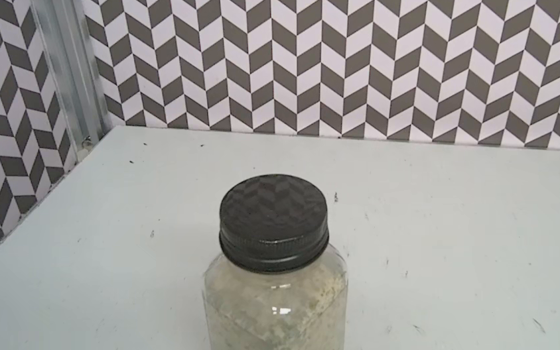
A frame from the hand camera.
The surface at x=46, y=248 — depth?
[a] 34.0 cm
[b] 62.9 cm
a
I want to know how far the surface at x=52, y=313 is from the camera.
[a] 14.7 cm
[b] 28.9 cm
b
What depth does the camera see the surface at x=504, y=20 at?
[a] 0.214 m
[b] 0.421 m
b
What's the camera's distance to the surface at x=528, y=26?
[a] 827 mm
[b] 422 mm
b
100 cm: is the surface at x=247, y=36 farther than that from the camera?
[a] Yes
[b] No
b
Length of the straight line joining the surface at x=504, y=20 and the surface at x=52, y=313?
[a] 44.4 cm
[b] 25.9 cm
a
